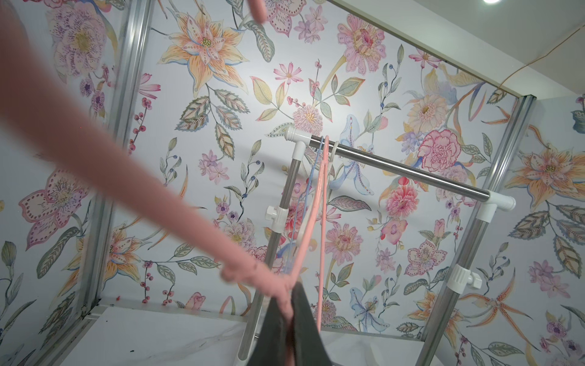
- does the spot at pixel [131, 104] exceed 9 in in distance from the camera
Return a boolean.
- true
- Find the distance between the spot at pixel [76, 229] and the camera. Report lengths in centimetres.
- Approximately 47.9 cm.
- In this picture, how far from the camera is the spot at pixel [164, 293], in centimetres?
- 62.4 cm or so.
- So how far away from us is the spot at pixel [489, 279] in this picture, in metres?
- About 0.720 m.
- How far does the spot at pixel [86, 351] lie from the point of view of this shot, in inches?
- Maybe 17.6 in.
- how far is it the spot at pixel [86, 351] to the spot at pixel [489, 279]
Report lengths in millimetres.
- It's about 1177 mm.
